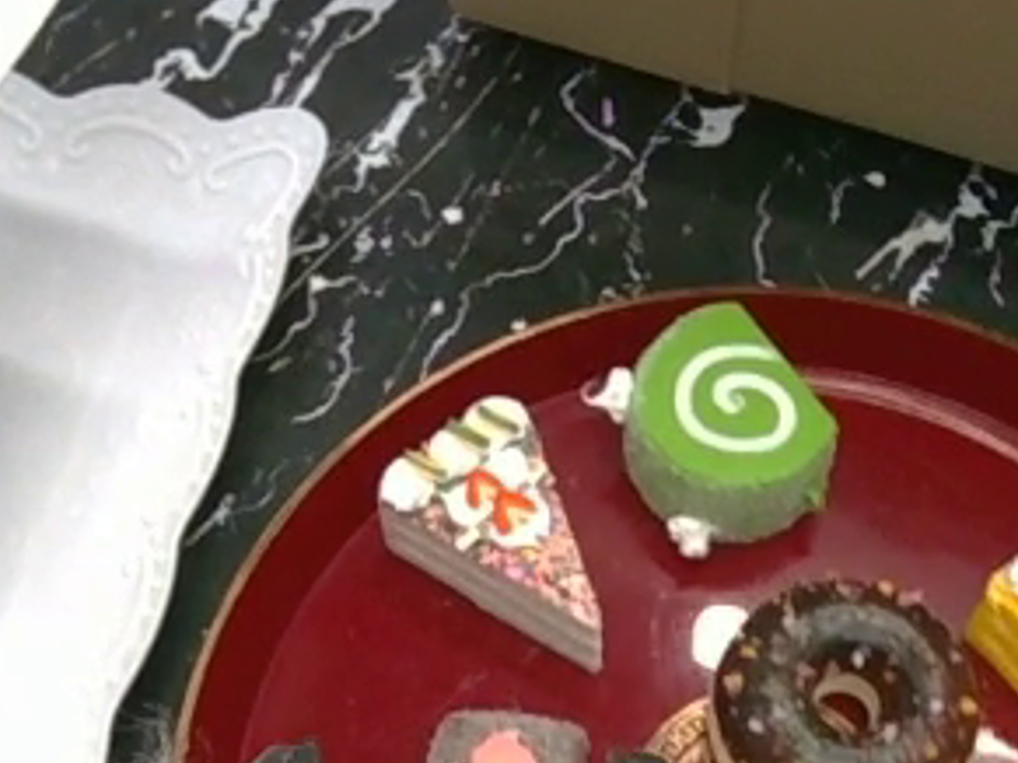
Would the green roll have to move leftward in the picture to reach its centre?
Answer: Yes
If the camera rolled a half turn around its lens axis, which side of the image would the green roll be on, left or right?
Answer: Left
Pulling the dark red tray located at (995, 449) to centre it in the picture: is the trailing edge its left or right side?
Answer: Right
